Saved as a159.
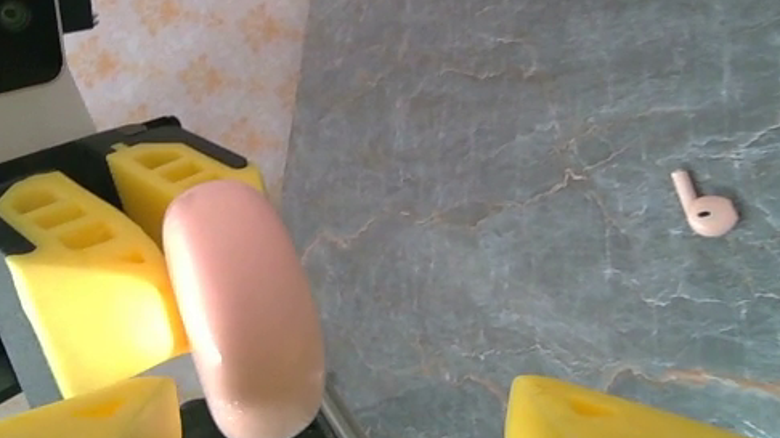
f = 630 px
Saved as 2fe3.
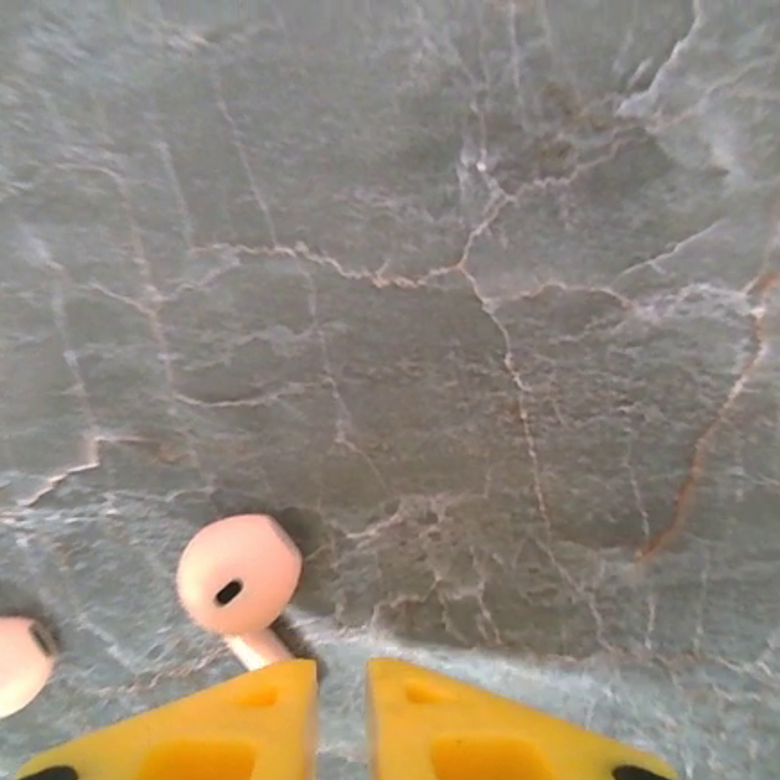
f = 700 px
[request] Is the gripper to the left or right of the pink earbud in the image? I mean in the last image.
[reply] Right.
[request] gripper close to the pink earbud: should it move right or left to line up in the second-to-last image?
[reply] Right.
